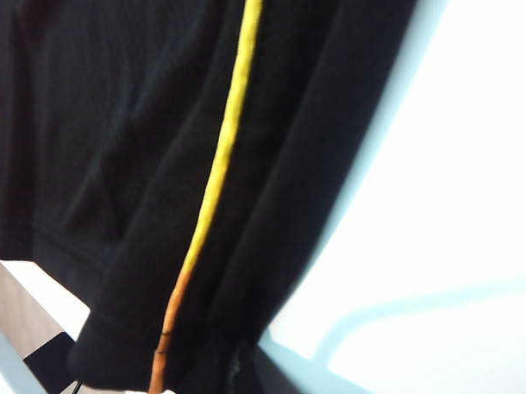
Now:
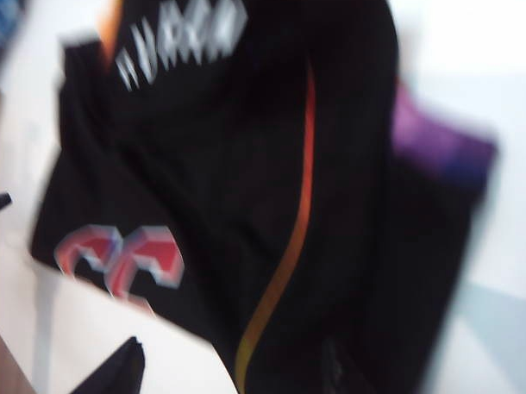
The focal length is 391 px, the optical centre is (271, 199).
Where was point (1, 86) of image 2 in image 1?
out of view
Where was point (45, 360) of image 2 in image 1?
out of view
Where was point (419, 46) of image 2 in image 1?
out of view
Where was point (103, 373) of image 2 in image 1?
on the gripper
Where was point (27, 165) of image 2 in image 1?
out of view
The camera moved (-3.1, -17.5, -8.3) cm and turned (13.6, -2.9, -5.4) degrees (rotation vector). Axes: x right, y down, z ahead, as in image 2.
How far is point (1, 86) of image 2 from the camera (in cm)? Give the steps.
Same point in image 1: out of view, so can't triangulate
Depth by eye ~ 69.6 cm
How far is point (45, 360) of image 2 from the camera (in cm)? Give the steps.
Same point in image 1: out of view, so can't triangulate
Depth by eye ~ 45.2 cm
